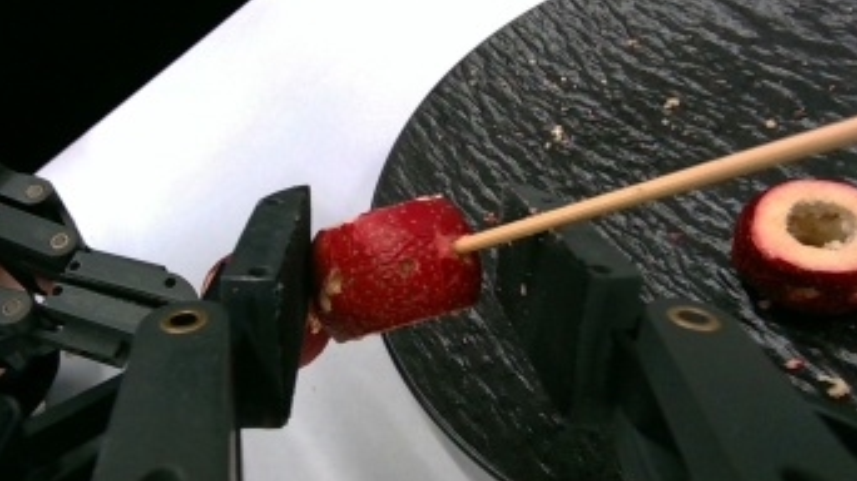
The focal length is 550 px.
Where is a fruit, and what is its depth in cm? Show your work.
Pixel: (813, 244)
Edges: (814, 179), (814, 311)
Size in pixels = 311 − 179 = 132 px
Real size ≈ 3.1 cm
Depth = focal length × real size ÷ size in pixels = 550 × 3.1 ÷ 132 = 12.9 cm
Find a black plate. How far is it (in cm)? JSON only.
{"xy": [722, 46], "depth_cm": 18.2}
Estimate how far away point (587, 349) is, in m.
0.07
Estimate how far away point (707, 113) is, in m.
0.17
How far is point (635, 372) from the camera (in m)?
0.07
